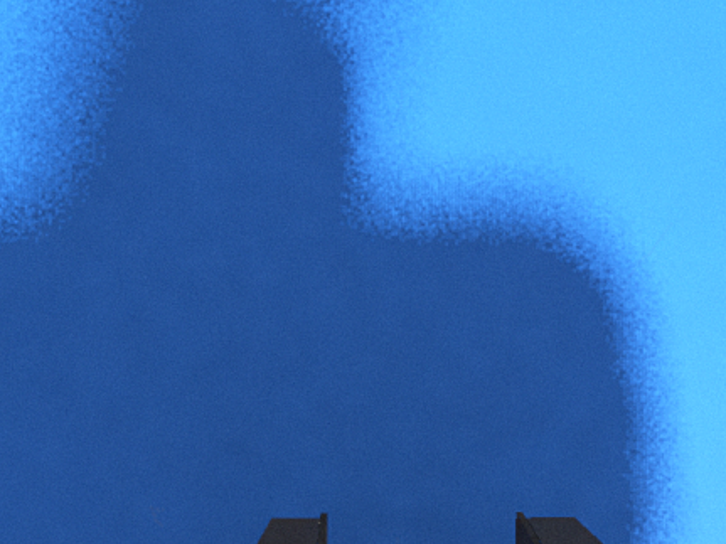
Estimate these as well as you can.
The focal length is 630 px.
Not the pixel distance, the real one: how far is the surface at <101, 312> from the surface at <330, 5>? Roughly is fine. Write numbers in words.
seven centimetres

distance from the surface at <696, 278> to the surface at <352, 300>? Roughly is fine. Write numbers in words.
six centimetres

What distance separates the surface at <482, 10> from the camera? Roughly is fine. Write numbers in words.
twelve centimetres

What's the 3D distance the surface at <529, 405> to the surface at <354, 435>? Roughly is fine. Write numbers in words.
three centimetres

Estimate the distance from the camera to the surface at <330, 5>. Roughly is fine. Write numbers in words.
twelve centimetres

